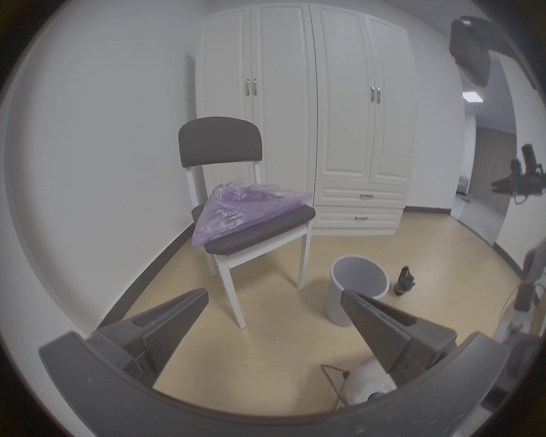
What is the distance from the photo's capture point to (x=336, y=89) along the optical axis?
0.68 meters

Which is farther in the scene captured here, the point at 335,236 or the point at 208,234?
the point at 335,236

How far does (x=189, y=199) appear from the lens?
114.9cm

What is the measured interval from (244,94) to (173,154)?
0.66 metres

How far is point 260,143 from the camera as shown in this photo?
685 millimetres

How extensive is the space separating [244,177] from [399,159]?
1.13m

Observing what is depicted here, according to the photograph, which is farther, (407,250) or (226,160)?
(407,250)

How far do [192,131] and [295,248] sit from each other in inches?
35.51

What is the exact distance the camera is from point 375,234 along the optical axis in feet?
3.59

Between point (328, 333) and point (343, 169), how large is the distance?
93.0 centimetres

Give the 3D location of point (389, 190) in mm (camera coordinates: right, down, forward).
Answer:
(870, -216, 914)

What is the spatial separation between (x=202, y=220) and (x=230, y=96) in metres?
0.89

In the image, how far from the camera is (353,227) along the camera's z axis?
1.08 metres

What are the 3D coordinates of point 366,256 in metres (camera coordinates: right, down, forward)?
(0.638, 0.257, 0.885)

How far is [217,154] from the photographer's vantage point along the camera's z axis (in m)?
0.57

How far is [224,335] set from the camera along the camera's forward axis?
0.49 meters

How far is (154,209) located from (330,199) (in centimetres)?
118.1

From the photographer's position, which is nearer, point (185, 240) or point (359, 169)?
point (359, 169)

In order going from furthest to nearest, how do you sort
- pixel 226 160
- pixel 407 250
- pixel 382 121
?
pixel 407 250 > pixel 382 121 > pixel 226 160

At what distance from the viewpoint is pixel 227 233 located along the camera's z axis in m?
0.34

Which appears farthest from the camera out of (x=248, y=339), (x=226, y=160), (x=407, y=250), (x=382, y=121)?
(x=407, y=250)

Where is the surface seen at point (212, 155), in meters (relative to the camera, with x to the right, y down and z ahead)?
(-0.255, -0.266, 0.564)

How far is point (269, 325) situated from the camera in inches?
21.14
